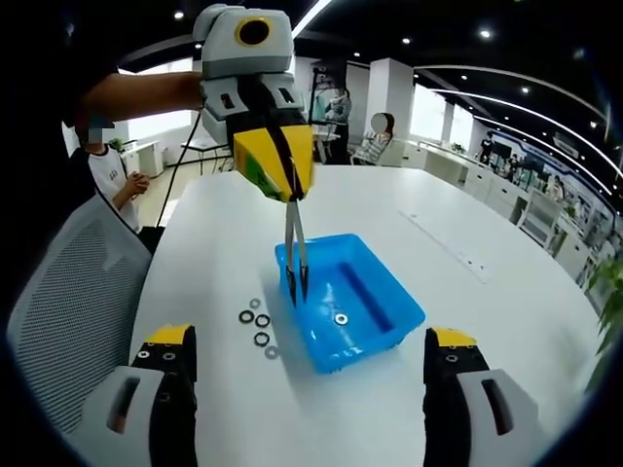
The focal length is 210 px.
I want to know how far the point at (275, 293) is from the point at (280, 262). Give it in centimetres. About 4.9 cm.
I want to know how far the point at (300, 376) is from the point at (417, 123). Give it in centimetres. About 553.3 cm.
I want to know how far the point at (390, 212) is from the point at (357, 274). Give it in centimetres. About 27.5 cm.
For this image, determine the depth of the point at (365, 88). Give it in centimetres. About 360.0 cm.
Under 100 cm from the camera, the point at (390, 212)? Yes.
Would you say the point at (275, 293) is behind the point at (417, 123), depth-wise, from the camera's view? No.
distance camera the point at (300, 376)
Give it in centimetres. About 17.3 cm.
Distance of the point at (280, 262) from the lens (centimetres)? About 24.8 cm.
